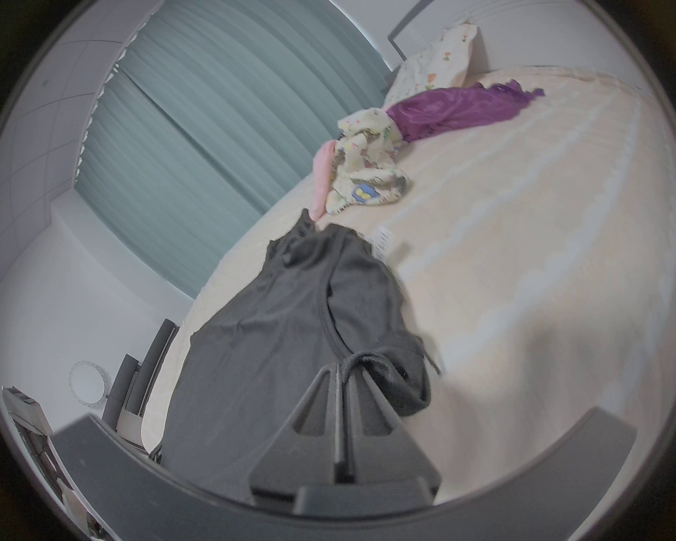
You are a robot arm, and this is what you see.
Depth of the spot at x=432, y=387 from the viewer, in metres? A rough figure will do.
0.08 m
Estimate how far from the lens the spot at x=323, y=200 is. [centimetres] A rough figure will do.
34 cm
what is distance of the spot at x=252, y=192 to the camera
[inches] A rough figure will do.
57 in
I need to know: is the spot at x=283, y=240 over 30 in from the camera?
no
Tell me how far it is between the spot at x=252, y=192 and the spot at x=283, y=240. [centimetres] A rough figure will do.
137 cm
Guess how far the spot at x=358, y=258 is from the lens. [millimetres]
178 mm
